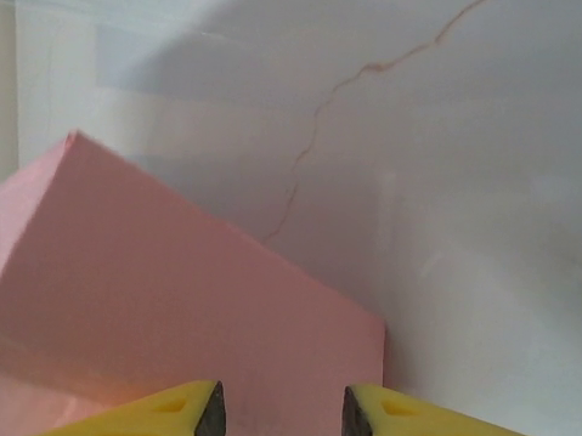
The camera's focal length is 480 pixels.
Query: Depth estimate for the point at <487, 345>, please. A rough figure will do.
Result: 12 centimeters
Query: If I drew a straight line from the point at <487, 345> to the point at <232, 114>, how long would it be? A rough figure will do.
Result: 14 centimeters
Query: What's the depth to the point at <232, 114>? A rough figure will do.
Result: 21 centimeters
Query: Compute the depth of the point at <276, 86> in camera coordinates. A rough figure will do.
Result: 18 centimeters
